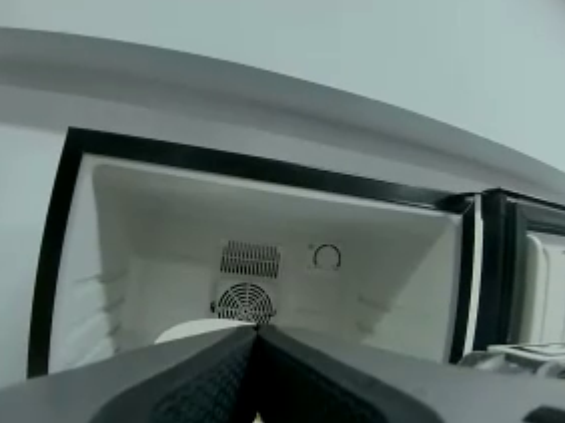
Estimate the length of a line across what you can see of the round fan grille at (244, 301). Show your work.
Real span ≈ 8.4 cm
Edge pixels: (218, 297), (274, 307)
Span in pixels = sqrt((274 - 218)^2 + (307 - 297)^2) = 57 px
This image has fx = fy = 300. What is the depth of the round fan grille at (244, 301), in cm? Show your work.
Distance from the camera = focal length * real span / span in pixels = 300 * 8.4 / 57 = 44.2 cm
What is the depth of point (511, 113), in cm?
67.9
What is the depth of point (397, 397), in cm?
5.8
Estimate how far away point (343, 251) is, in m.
0.464
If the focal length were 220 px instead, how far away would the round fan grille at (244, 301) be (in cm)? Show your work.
Distance from the camera = focal length * real span / span in pixels = 220 * 8.4 / 57 = 32.4 cm
